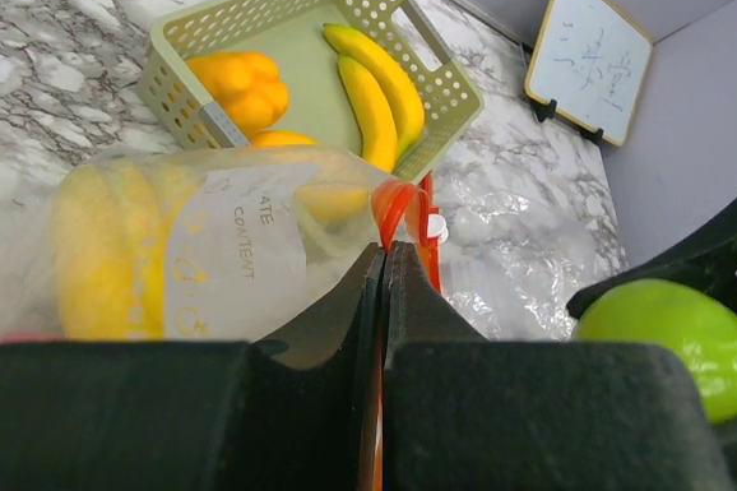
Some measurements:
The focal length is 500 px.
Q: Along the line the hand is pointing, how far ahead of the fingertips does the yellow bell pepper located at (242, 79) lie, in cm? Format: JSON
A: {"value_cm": 20.3}
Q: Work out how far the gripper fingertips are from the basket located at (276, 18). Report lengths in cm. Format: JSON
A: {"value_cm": 40.2}
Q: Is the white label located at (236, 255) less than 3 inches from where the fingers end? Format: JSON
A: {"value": true}
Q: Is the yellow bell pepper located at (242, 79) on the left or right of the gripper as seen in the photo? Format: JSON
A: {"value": "left"}
